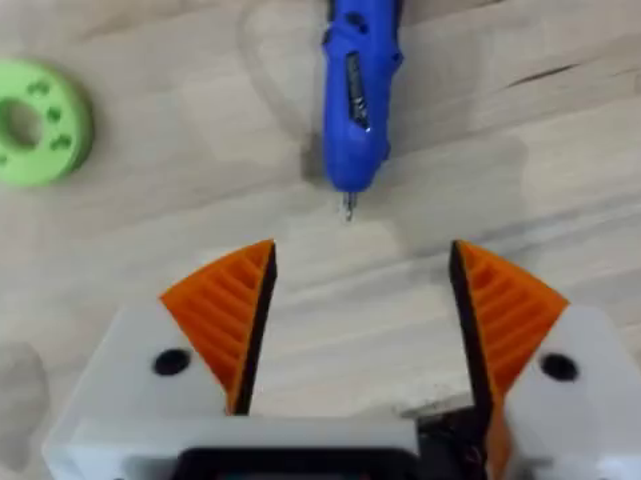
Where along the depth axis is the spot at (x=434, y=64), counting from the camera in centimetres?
36.1
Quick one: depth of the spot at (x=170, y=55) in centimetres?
36.8
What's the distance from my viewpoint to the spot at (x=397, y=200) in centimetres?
39.3
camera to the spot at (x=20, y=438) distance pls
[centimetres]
47.9
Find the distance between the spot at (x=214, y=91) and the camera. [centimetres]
37.5
